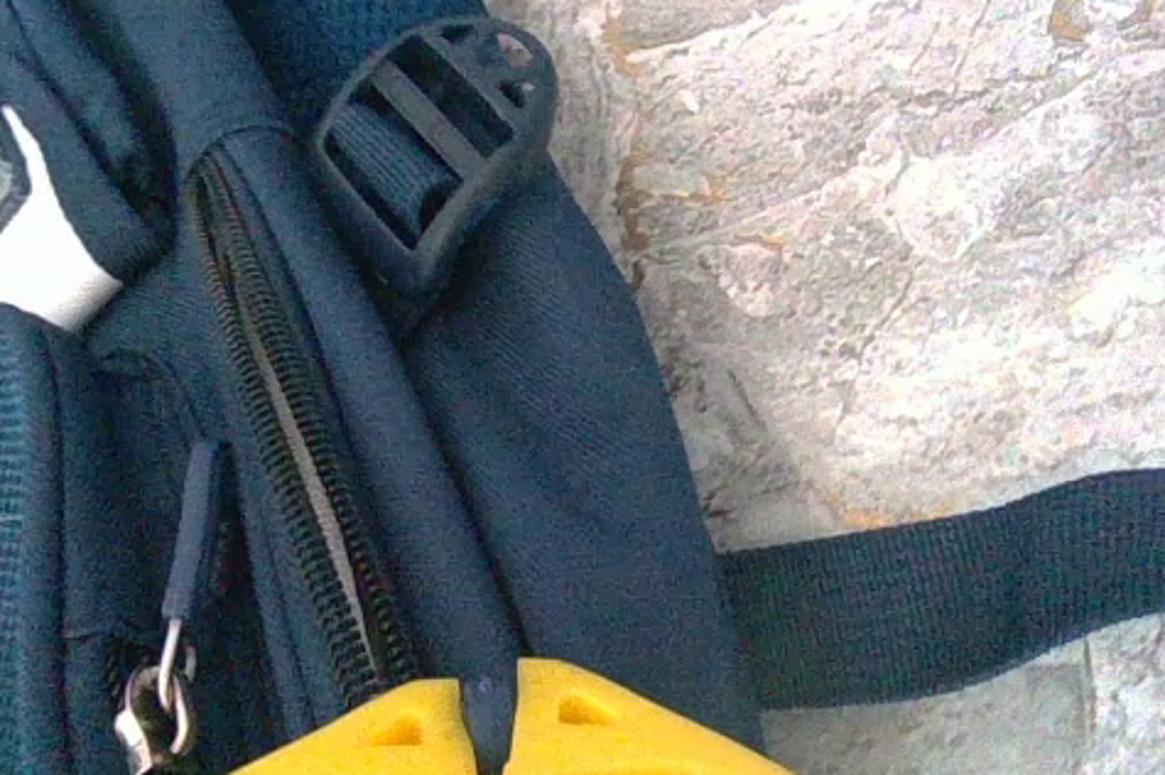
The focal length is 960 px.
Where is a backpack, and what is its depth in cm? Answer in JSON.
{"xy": [499, 486], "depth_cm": 13.2}
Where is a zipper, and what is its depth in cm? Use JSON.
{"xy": [290, 437], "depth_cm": 12.2}
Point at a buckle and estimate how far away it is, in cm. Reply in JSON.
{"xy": [437, 143], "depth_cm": 13.9}
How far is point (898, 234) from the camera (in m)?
0.148
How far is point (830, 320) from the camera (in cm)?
15.1
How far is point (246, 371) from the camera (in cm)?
12.8
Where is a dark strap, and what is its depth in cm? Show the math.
Position in the image: (989, 584)
Edges: (987, 510), (1019, 664)
Span in pixels = √((1019 - 987)² + (664 - 510)²) = 157 px
True span ≈ 2.0 cm
Depth = focal length × true span / span in pixels = 960 × 2.0 / 157 = 12.2 cm
